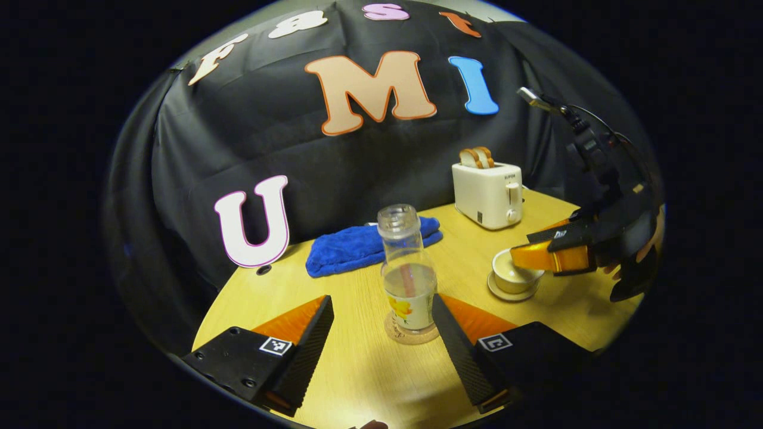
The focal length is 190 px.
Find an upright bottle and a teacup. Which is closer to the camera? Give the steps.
Upright bottle: pixel (408, 272), depth ≈ 15.9 cm
Teacup: pixel (511, 276), depth ≈ 19.8 cm
Comparison: 15.9 < 19.8
Closer to the camera: upright bottle
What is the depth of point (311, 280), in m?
0.369
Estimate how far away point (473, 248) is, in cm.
35.8
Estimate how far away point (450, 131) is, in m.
0.500
